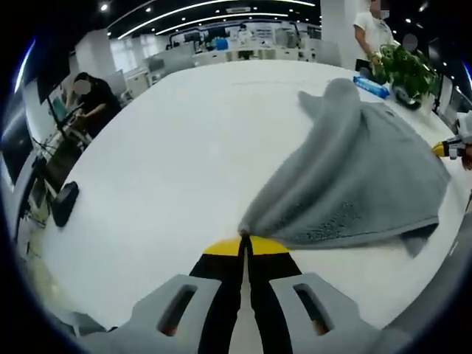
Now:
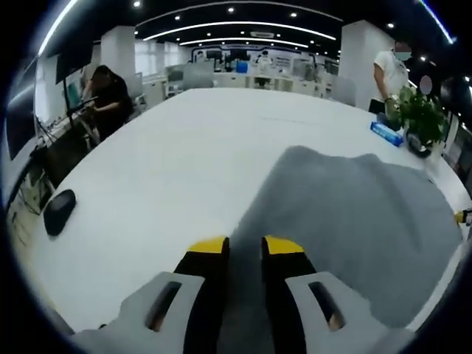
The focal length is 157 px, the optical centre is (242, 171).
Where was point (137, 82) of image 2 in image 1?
[119, 79]
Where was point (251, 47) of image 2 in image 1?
[229, 23]
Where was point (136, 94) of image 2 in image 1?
[120, 91]
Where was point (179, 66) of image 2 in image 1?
[159, 55]
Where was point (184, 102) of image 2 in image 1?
[169, 85]
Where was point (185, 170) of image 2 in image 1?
[173, 137]
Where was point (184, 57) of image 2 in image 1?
[163, 45]
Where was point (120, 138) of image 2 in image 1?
[113, 129]
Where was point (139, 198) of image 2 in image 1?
[136, 168]
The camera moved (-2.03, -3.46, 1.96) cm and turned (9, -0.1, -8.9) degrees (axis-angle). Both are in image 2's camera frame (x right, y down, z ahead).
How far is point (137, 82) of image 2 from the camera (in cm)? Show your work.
In image 1: (119, 79)
Lens distortion: too large to triangulate
Depth ≈ 143.3 cm
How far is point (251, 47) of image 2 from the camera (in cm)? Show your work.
In image 1: (229, 23)
Lens distortion: too large to triangulate
Depth ≈ 465.2 cm
